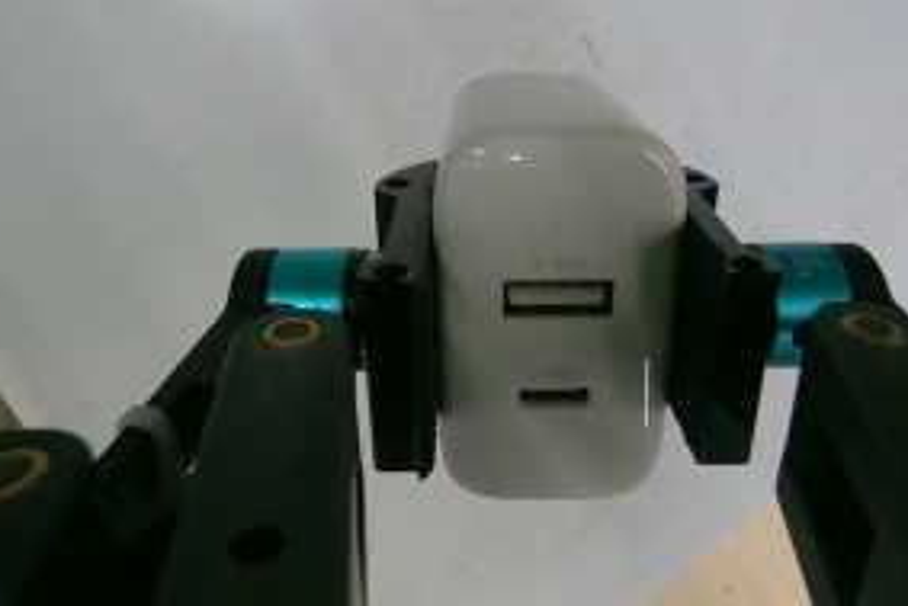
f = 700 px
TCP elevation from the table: 0.141 m
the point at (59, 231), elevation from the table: 0.000 m
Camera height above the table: 0.251 m
